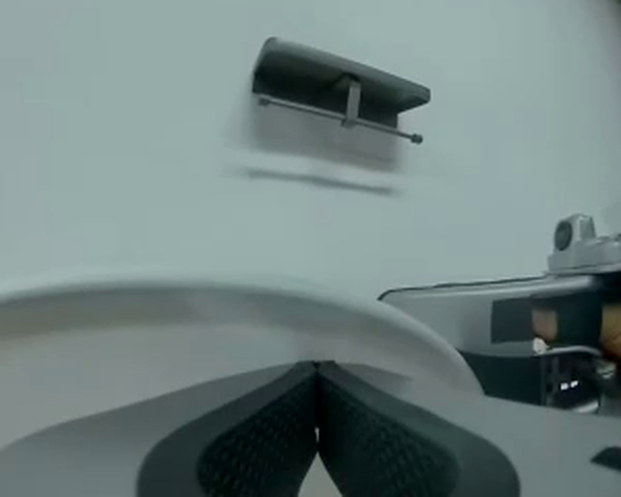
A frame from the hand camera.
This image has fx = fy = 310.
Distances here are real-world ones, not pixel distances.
**Question:** Measure pixel <104, 54> to pixel <100, 230>, straight line. Round it.
**Answer:** about 0.26 m

**Question:** Which is further off, pixel <100, 230> or pixel <392, 27>?
**Answer:** pixel <392, 27>

**Question:** How far off is pixel <369, 446> from whoever took this picture? Round it.
**Answer:** about 0.08 m

